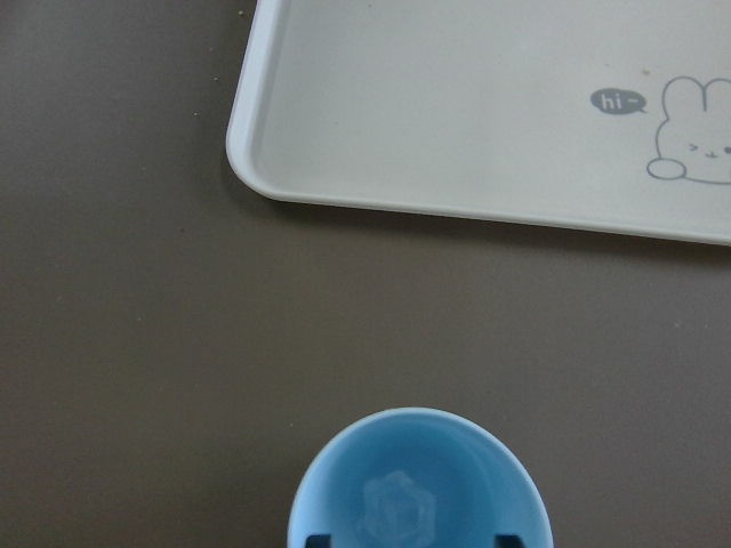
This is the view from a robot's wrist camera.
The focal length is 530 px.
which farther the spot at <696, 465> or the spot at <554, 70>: the spot at <554, 70>
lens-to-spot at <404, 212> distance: 10.7 inches
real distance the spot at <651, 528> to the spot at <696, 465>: 1.3 inches
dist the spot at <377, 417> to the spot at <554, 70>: 8.7 inches
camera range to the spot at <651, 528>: 8.8 inches
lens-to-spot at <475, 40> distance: 11.6 inches
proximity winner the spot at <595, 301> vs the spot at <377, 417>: the spot at <377, 417>
